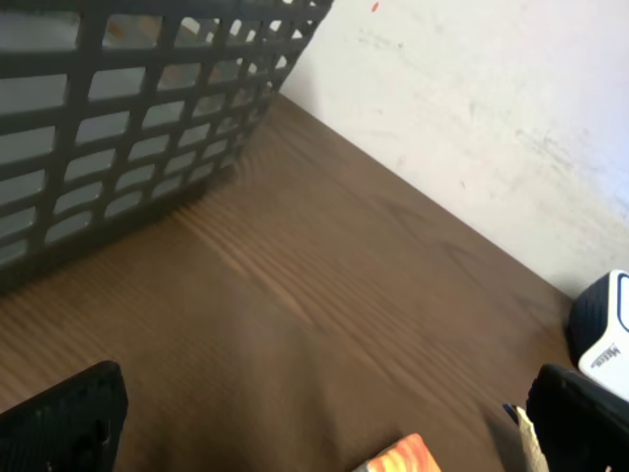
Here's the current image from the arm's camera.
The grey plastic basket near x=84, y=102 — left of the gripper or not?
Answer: Yes
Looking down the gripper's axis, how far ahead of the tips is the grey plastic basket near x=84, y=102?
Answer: 9.7 cm
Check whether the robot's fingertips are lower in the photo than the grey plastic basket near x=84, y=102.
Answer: Yes
